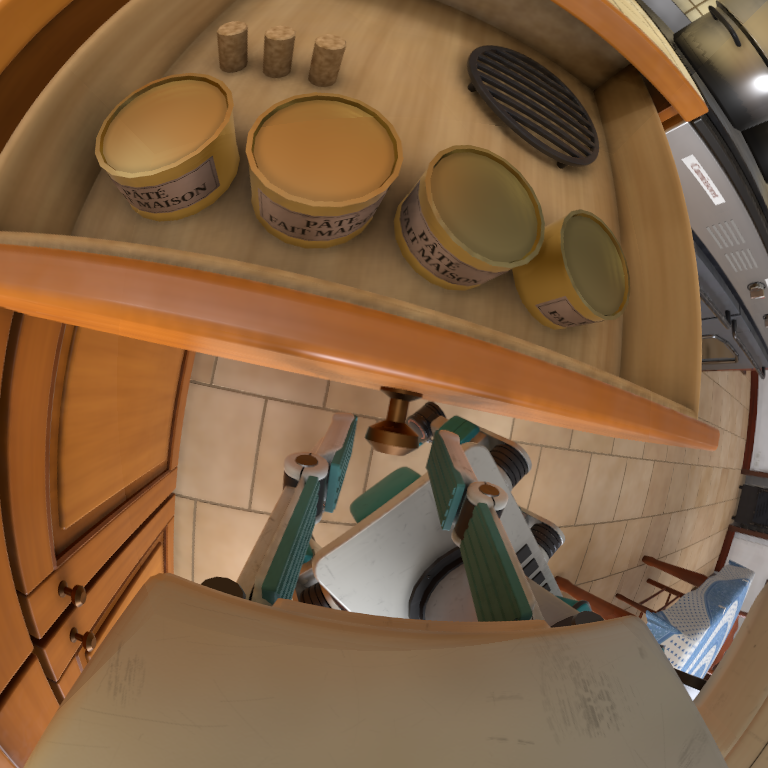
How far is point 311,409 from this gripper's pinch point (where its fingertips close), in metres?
0.80

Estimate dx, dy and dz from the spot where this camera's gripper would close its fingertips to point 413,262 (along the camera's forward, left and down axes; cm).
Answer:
(4.6, -1.5, -11.7)

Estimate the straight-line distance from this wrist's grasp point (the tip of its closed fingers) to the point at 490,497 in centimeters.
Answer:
6.1

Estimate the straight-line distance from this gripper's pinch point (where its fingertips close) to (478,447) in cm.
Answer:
32.3

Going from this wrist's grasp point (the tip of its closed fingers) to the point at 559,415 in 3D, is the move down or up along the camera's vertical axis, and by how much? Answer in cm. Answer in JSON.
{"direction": "up", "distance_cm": 2.4}

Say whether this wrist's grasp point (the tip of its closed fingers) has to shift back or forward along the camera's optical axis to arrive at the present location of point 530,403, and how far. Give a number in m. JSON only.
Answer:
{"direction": "back", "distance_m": 0.049}

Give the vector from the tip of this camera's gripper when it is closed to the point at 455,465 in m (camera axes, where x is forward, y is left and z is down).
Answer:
(-0.025, -0.027, -0.001)

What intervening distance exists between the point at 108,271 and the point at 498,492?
15.8 centimetres

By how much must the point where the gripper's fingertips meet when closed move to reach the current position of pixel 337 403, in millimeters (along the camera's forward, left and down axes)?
(793, 137, 19)

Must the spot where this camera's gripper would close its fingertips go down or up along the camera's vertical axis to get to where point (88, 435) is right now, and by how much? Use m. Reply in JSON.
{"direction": "down", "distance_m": 0.026}

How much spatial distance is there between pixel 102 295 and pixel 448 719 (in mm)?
127

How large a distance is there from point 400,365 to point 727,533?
4.67 m

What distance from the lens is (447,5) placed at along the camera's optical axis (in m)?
0.24

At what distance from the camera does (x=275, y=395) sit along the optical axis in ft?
2.99

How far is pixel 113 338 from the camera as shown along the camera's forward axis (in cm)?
33.5

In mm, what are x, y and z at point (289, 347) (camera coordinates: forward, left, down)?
(95, 27, -10)

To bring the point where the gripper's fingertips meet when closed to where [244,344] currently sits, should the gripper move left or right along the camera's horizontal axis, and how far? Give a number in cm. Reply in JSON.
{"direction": "left", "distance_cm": 4.5}

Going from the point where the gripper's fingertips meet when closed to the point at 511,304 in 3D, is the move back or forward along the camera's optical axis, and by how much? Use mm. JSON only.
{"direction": "forward", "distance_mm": 74}

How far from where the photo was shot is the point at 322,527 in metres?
0.95

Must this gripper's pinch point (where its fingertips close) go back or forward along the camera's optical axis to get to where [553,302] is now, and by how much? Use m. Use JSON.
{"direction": "forward", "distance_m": 0.050}
